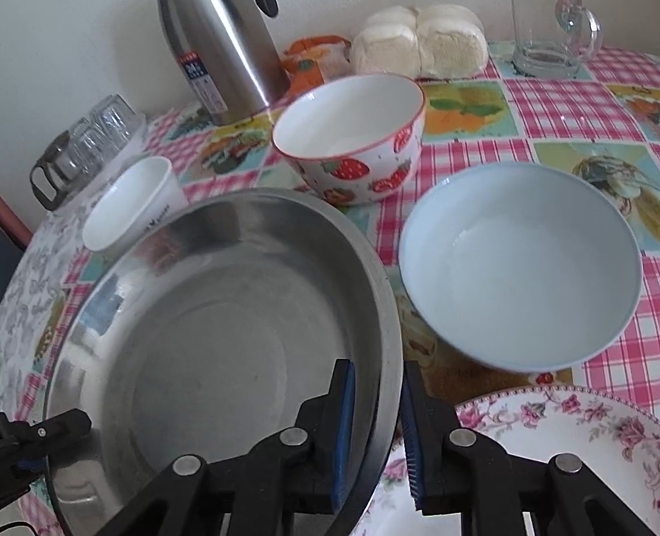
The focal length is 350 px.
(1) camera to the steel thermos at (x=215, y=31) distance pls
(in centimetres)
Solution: 33.3 cm.
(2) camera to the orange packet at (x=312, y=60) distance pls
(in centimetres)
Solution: 36.9 cm.
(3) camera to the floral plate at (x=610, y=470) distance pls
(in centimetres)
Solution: 10.2 cm.
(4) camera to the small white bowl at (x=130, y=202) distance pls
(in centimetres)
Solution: 32.9 cm.
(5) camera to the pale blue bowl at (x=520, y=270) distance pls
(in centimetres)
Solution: 16.2 cm.
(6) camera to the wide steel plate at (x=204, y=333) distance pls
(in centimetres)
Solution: 18.9 cm.
